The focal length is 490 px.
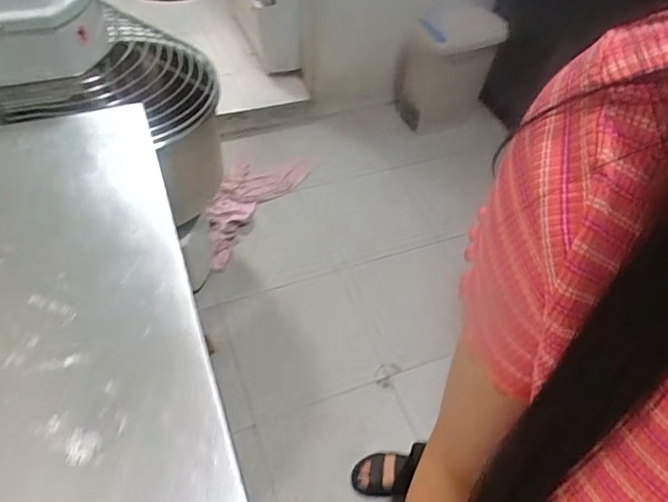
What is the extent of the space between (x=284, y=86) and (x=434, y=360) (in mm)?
1394

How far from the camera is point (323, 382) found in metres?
1.41

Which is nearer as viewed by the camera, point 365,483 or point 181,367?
point 181,367

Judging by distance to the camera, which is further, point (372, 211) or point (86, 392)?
point (372, 211)

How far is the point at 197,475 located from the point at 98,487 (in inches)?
3.59

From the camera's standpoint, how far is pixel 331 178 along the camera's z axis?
1.97 meters

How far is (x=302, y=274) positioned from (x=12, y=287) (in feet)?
3.63

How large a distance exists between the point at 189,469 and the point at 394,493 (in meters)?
0.88

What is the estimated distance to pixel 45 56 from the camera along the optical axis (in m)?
0.93

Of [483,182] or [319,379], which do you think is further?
[483,182]

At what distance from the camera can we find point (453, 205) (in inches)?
78.28

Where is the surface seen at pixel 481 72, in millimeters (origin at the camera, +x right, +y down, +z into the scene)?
(596, -723, 1962)

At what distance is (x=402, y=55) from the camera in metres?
1.84

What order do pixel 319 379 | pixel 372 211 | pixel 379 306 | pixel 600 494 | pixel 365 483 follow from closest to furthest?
pixel 600 494 < pixel 365 483 < pixel 319 379 < pixel 379 306 < pixel 372 211

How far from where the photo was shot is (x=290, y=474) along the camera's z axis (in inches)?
49.62

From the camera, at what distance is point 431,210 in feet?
6.50

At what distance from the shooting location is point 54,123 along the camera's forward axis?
0.80 m

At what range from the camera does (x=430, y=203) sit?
6.477ft

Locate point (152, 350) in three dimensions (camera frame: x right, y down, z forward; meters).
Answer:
(-0.204, 0.112, 0.545)

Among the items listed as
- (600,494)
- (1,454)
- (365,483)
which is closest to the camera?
(600,494)

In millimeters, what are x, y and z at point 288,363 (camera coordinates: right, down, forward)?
(-135, 332, 1434)

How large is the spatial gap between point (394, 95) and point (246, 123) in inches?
24.95

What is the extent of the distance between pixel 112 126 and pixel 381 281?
3.369 ft
